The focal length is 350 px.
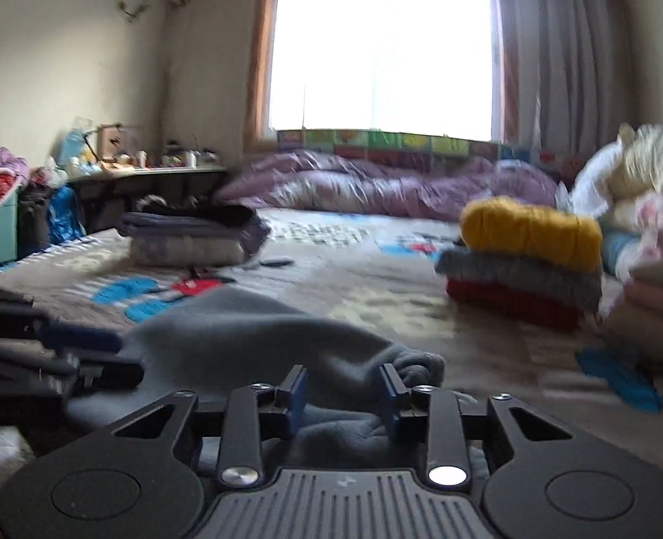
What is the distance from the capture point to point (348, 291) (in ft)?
1.61

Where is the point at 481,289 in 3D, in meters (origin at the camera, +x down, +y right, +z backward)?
(0.024, 0.188, -0.416)

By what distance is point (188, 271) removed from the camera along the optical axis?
0.55 m

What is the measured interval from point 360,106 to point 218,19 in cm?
119.9

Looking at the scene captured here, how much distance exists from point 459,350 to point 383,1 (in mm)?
2140

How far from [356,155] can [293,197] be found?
0.47m

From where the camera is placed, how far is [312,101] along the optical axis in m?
1.89

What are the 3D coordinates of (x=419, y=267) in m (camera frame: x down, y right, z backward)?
(-0.005, 0.158, -0.624)

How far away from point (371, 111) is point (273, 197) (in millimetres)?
757

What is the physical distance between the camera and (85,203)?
128.8 cm

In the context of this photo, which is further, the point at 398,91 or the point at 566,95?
the point at 398,91

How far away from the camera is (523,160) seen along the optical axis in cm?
151.5

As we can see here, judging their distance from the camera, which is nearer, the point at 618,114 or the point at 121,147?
the point at 618,114

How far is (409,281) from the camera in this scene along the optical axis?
0.54m

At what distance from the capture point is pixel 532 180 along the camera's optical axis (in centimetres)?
127.7

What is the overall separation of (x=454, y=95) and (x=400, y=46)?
41.4 centimetres

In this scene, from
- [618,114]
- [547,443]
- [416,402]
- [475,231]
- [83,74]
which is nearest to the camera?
[547,443]

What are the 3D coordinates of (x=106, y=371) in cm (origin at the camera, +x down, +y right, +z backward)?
(5.5, -12.7, -16.4)

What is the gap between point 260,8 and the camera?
176.5 cm

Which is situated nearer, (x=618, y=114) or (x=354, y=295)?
(x=354, y=295)

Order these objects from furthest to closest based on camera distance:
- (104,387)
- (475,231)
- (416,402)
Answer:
(475,231) > (104,387) > (416,402)

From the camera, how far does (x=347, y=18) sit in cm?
172.1

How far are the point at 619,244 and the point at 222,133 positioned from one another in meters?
2.09
